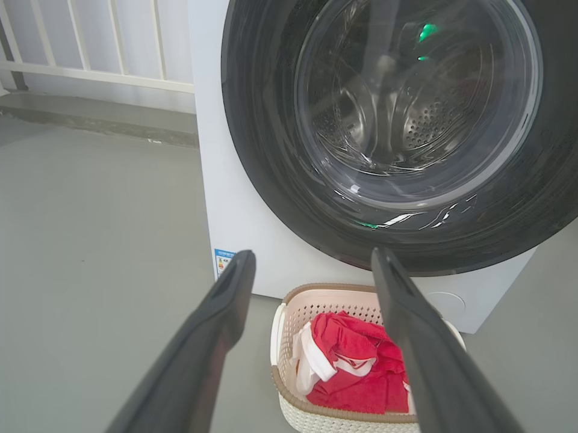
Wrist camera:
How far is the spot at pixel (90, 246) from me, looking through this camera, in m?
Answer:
0.748
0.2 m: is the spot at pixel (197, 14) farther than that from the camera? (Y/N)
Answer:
Y.
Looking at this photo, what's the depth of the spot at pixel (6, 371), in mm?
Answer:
493
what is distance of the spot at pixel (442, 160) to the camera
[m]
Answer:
0.470
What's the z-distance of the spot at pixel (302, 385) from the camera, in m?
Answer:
0.489
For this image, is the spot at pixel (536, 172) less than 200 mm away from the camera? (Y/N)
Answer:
N.
